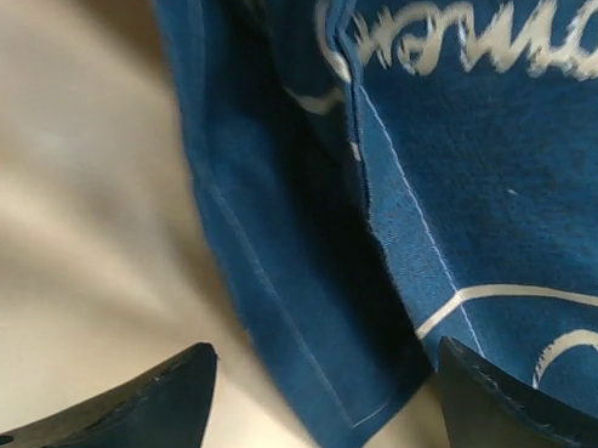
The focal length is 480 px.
Query: Quick sanity check: is the blue fabric @ x=489, y=173 closer than 4 cm to the end effector tips?
Result: No
